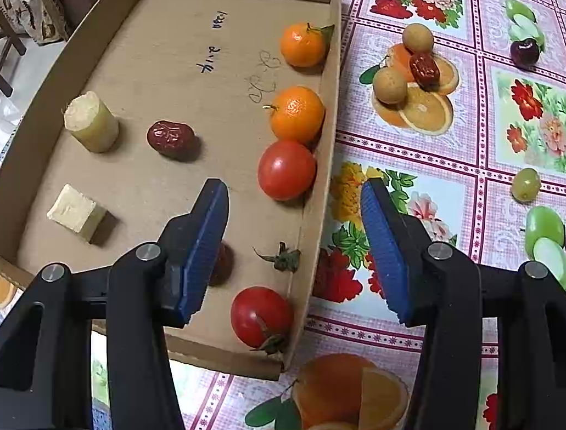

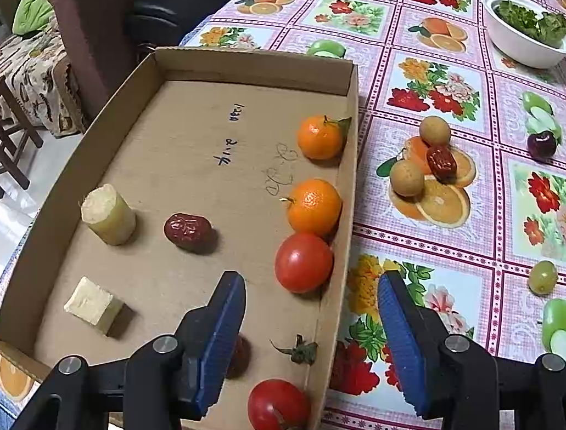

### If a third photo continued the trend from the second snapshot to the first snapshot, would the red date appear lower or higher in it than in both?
Higher.

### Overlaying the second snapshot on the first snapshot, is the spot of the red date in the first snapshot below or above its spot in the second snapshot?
Above.

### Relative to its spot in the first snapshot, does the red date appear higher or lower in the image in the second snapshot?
Lower.

